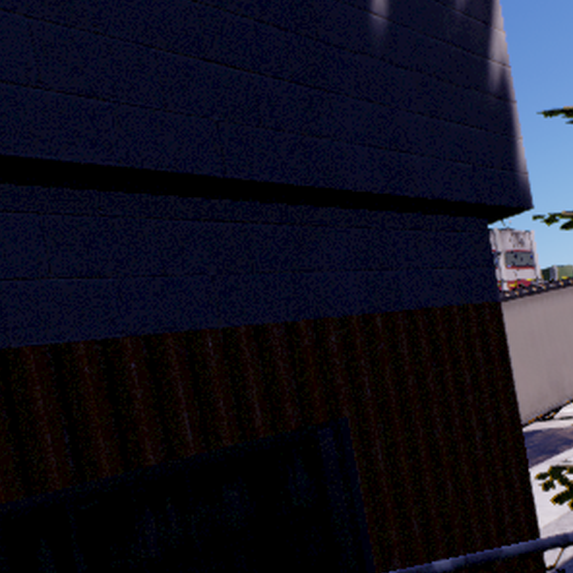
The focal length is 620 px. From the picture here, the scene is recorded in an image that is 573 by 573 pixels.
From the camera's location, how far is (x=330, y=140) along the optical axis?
9.06 feet

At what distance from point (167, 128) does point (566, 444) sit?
618 inches

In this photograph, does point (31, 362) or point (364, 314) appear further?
point (364, 314)

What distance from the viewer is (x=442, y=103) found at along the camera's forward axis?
11.2ft

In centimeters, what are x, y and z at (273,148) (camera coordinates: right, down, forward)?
(-5, -50, 253)

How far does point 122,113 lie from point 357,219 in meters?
1.31

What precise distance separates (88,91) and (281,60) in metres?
0.90

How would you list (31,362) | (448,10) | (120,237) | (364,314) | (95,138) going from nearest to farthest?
1. (31,362)
2. (95,138)
3. (120,237)
4. (364,314)
5. (448,10)

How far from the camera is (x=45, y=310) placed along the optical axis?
77.4 inches

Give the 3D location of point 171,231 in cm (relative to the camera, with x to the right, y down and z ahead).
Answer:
(-42, -18, 236)

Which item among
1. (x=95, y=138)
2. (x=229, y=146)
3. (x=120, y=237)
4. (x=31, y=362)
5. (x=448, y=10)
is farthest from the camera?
(x=448, y=10)

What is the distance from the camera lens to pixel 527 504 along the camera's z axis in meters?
3.55

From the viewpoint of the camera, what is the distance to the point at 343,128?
2.84m

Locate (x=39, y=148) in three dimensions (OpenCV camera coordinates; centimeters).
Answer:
(-71, -37, 189)

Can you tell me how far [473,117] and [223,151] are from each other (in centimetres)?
181

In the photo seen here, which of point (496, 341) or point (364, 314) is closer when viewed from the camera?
point (364, 314)

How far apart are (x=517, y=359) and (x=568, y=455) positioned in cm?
223

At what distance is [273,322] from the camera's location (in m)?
2.58

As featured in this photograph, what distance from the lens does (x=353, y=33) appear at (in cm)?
303

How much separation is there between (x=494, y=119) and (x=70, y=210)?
2582 millimetres

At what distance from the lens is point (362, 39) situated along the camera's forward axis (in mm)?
3074

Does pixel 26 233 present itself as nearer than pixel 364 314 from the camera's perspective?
Yes

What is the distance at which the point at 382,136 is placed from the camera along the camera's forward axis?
9.89 feet
